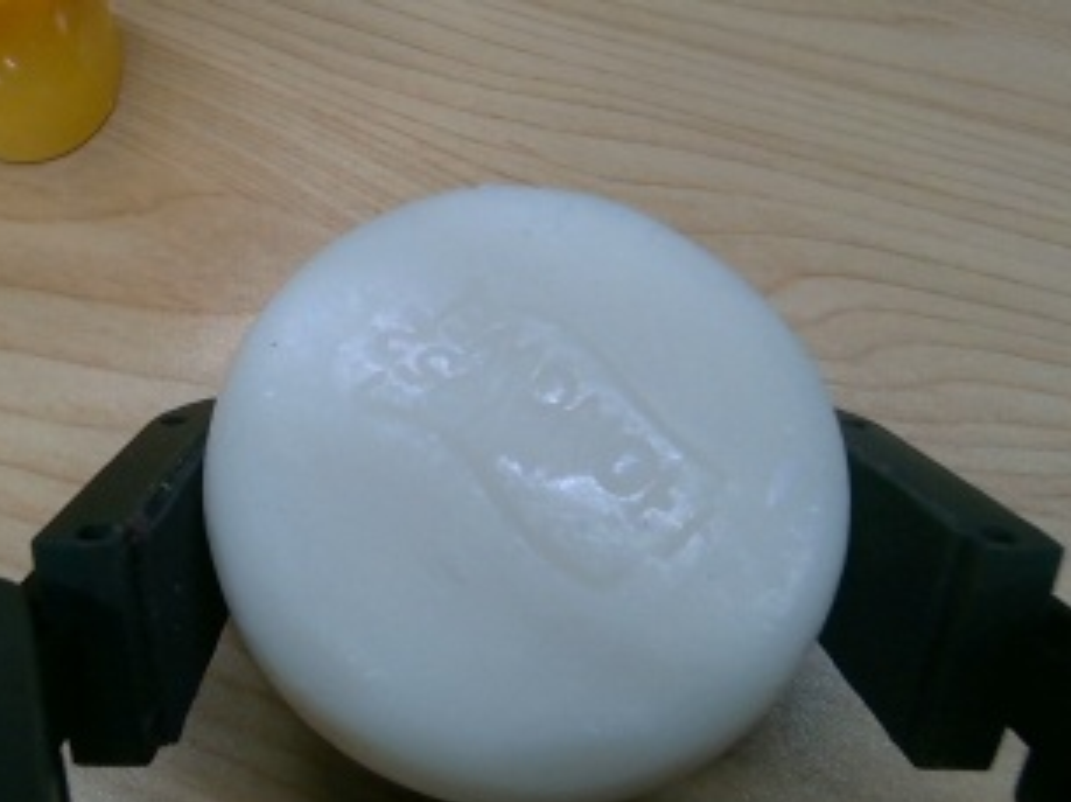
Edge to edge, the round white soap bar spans 0.06 meters.
